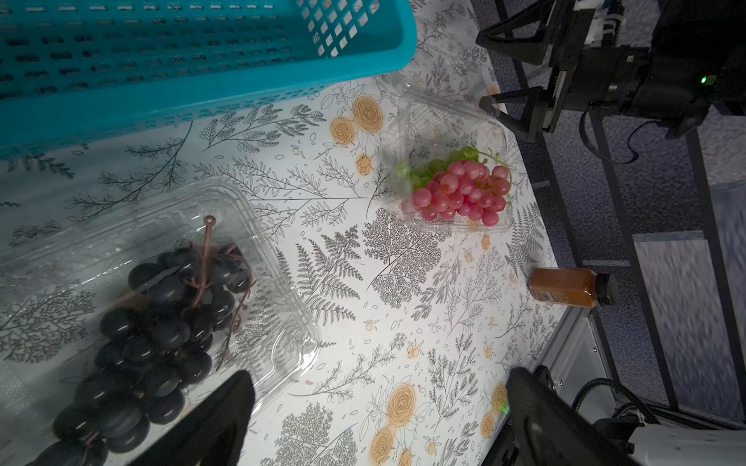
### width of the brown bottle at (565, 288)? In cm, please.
5.5

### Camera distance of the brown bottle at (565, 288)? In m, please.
0.396

